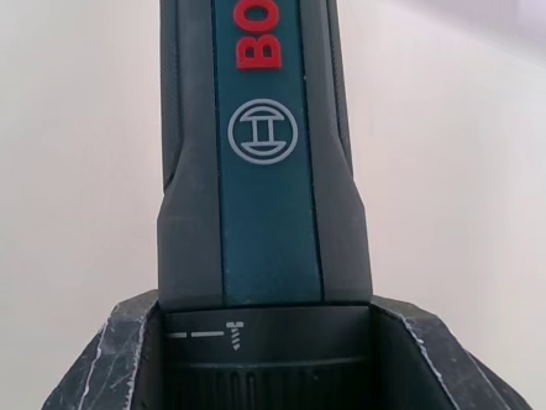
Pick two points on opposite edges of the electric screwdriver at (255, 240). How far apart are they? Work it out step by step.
Real size ~ 3.6 cm
Edges: (158, 243), (365, 237)
Size in the image = sqrt((365 - 158)**2 + (243 - 237)**2) = 207 px
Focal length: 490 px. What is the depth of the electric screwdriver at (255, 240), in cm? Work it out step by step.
Distance = focal length * real size / size in the image = 490 * 3.6 / 207 = 8.5 cm
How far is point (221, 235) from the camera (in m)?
0.081
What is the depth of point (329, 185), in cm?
8.3
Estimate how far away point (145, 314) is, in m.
0.080
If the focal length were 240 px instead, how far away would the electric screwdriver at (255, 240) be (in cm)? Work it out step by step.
Distance = focal length * real size / size in the image = 240 * 3.6 / 207 = 4.2 cm
